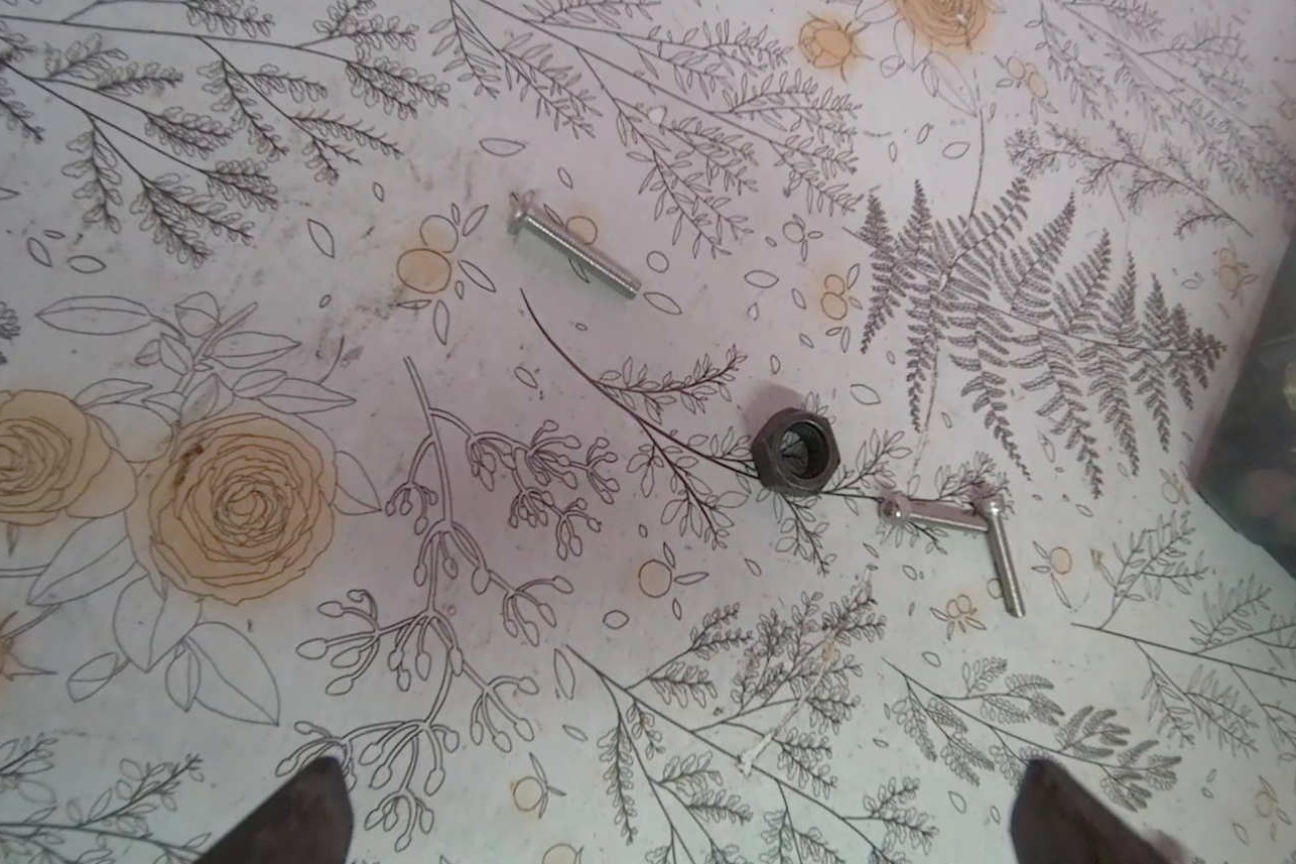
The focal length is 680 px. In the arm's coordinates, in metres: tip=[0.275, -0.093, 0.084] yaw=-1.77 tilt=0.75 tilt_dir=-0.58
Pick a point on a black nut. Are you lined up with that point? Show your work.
Black nut: at (796, 452)
Spot straight below the gripper: (589, 689)
Gap right in the picture ~ 0.056 m
Gap up in the picture ~ 0.056 m
Picture right, in the arm's axes = (cos(yaw), sin(yaw)) = (cos(-1.77), sin(-1.77)) = (-0.198, -0.980)
Picture up, in the arm's axes = (-sin(yaw), cos(yaw)) = (0.980, -0.198)
Move = gap right * picture right + gap up * picture up = 0.056 * (-0.198, -0.980) + 0.056 * (0.980, -0.198) = (0.044, -0.066) m
Goal = tip + move = (0.275, -0.093) + (0.044, -0.066) = (0.319, -0.159) m
Distance to move = sqrt(0.044**2 + (-0.066)**2) = 0.079 m
Lined up (within 0.02 m)? 0.079 >= 0.02, so no
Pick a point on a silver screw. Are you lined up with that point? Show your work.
Silver screw: at (527, 213)
Spot straight below the gripper: (589, 689)
Gap right in the picture ~ -0.021 m
Gap up in the picture ~ 0.113 m
Picture right, in the arm's axes = (cos(yaw), sin(yaw)) = (cos(-1.77), sin(-1.77)) = (-0.198, -0.980)
Picture up, in the arm's axes = (-sin(yaw), cos(yaw)) = (0.980, -0.198)
Move = gap right * picture right + gap up * picture up = -0.021 * (-0.198, -0.980) + 0.113 * (0.980, -0.198) = (0.115, -0.002) m
Goal = tip + move = (0.275, -0.093) + (0.115, -0.002) = (0.390, -0.095) m
Distance to move = sqrt(0.115**2 + (-0.002)**2) = 0.115 m
Lined up (within 0.02 m)? 0.115 >= 0.02, so no
